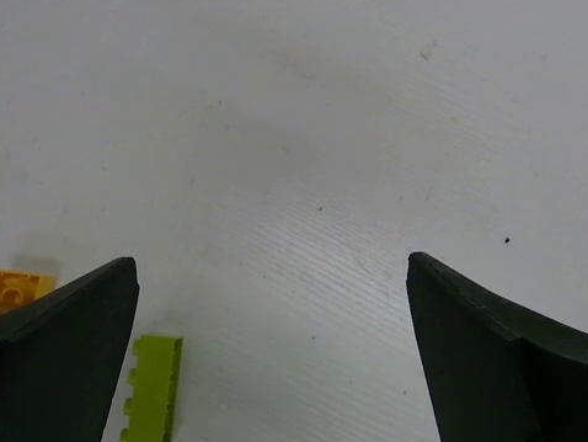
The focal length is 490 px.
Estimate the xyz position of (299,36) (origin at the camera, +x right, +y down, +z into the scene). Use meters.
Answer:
(0.004, -0.136, 0.352)

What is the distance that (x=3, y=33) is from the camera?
0.34 metres

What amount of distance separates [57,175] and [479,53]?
31.3 centimetres

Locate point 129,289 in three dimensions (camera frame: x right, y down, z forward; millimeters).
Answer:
(-48, 20, 142)

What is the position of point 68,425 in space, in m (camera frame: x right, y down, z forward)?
(-0.047, 0.043, 0.102)

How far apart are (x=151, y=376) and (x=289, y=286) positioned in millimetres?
98

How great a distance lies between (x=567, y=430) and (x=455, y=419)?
0.05 m

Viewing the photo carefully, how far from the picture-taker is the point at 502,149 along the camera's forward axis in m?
0.34

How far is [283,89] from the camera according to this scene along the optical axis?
1.123ft

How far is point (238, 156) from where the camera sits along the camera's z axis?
33.0 centimetres

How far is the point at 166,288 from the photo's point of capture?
309 mm

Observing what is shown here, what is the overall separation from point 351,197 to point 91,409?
0.24 metres

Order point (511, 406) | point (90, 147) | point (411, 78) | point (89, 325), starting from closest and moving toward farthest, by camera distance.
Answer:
1. point (511, 406)
2. point (89, 325)
3. point (90, 147)
4. point (411, 78)

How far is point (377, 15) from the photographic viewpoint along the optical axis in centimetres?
36.0

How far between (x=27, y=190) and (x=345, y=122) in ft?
0.71

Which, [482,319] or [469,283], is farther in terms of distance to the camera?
[469,283]

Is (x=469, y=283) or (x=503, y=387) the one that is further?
(x=469, y=283)

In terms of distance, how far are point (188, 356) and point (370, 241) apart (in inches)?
5.38

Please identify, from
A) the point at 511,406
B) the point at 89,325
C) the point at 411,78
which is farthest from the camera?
the point at 411,78

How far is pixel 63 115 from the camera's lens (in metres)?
0.33

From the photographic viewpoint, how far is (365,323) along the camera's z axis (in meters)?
0.31

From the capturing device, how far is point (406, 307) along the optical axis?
31.7cm
